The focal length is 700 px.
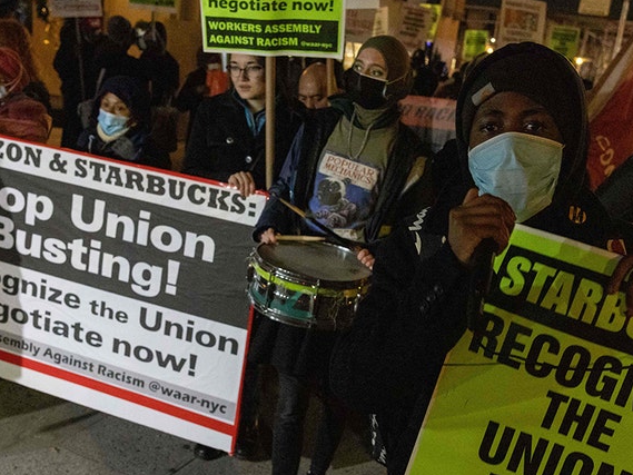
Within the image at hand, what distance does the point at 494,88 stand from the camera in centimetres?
163

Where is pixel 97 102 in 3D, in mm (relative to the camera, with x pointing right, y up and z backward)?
(-1148, 707, -3760)

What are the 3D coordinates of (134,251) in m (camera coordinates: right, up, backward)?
(-0.86, -0.07, -3.35)

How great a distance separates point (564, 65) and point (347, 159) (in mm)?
1395

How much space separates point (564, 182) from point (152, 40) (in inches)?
303

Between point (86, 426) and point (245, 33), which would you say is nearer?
point (245, 33)

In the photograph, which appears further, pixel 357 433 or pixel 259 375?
pixel 357 433

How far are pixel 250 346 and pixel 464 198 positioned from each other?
5.68 feet

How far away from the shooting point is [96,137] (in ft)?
12.3

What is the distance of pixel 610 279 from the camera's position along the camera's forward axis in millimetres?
1501

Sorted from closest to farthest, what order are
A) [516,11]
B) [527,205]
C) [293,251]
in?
[527,205]
[293,251]
[516,11]

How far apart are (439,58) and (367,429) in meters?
14.1

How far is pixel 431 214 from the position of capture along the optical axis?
1.64 metres

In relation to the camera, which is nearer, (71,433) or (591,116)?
(71,433)

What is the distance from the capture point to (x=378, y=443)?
7.47 feet

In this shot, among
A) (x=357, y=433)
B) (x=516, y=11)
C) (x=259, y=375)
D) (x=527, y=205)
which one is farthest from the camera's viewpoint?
(x=516, y=11)

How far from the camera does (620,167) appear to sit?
3.27 metres

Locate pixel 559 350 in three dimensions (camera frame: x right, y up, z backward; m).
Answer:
(0.57, -0.27, -1.62)

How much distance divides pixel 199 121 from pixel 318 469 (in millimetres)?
1868

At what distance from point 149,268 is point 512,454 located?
211 cm

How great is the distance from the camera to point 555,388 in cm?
164

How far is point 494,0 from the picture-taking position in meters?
31.9

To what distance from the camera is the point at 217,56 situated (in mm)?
9173
